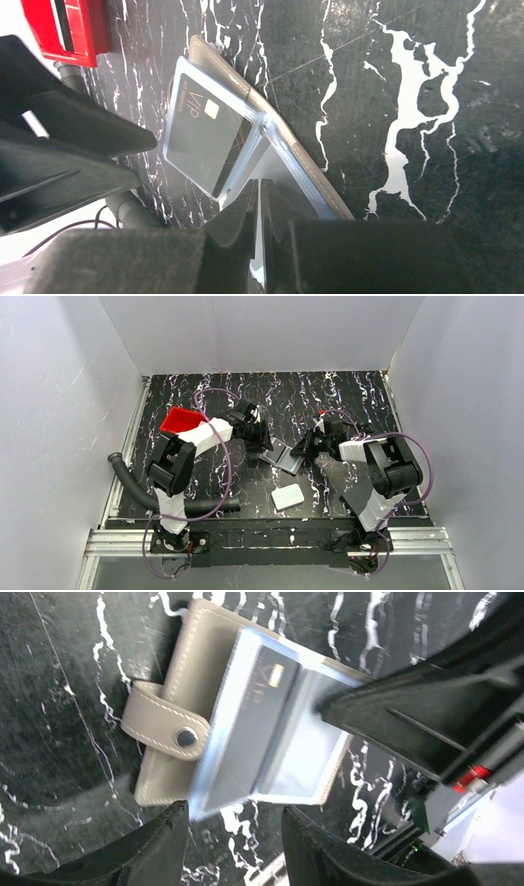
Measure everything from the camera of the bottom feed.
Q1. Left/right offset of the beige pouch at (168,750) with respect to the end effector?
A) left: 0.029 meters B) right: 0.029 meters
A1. A

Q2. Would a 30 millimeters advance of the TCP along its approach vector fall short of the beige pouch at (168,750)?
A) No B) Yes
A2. A

